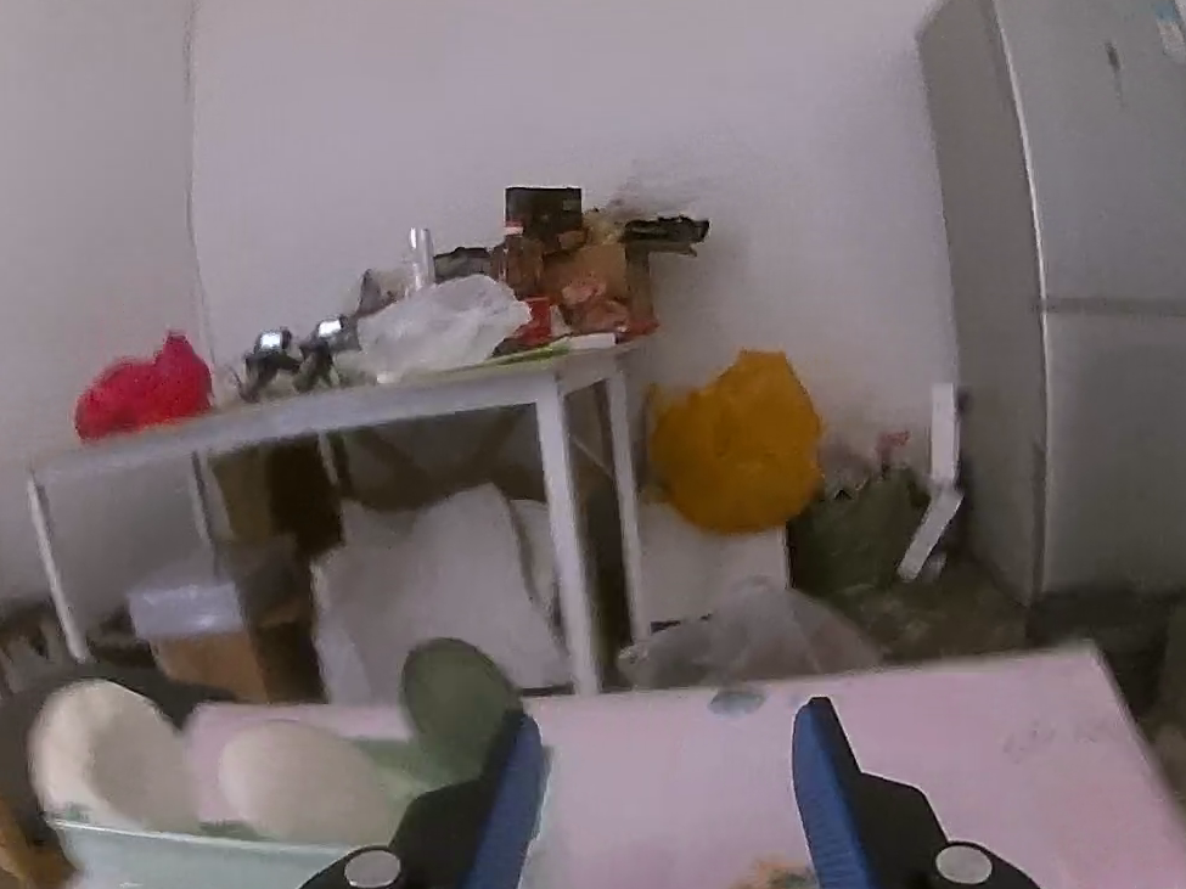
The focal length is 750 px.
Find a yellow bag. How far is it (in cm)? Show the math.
Pixel: (732, 451)
Endpoints: (701, 390), (789, 518)
Span in pixels = √((789 − 701)² + (518 − 390)²) = 155 px
Physical span ≈ 36.1 cm
Depth = focal length × physical span ÷ span in pixels = 750 × 36.1 ÷ 155 = 174.7 cm
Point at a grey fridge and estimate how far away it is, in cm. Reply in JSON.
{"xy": [1064, 95], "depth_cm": 127.7}
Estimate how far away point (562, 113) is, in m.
1.908
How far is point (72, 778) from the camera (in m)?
0.186
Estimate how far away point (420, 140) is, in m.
1.955
